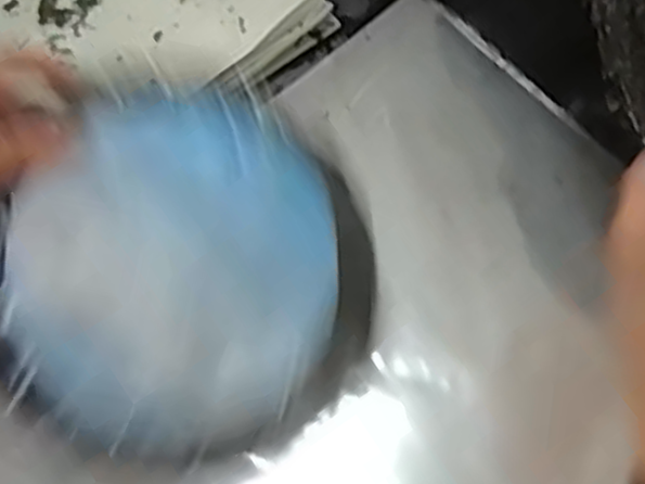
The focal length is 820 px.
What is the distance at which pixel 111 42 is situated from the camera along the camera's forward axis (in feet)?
1.760

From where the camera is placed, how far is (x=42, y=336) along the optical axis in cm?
35.9

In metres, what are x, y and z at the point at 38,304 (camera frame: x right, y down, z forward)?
(-0.125, 0.027, 0.361)

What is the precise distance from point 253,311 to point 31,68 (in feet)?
0.565

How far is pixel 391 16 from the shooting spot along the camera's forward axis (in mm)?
520

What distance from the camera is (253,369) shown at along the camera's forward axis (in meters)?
0.385

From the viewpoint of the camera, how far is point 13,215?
0.372 metres

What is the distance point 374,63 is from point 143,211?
20.1cm

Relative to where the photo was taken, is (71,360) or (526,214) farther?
(526,214)

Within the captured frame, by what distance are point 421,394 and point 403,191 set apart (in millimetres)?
121

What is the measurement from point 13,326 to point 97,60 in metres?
0.232

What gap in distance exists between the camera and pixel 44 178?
1.264ft

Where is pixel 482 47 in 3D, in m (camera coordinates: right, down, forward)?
(0.103, -0.125, 0.517)

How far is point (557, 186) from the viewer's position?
1.601ft

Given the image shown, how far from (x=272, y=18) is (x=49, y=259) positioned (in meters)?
0.238

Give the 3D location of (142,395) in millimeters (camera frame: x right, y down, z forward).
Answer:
(-81, 69, 372)

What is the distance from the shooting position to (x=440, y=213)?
0.492 metres

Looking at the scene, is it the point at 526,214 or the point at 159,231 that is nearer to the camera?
the point at 159,231

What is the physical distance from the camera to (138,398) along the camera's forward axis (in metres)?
0.371

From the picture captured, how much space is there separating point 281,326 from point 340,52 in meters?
0.204
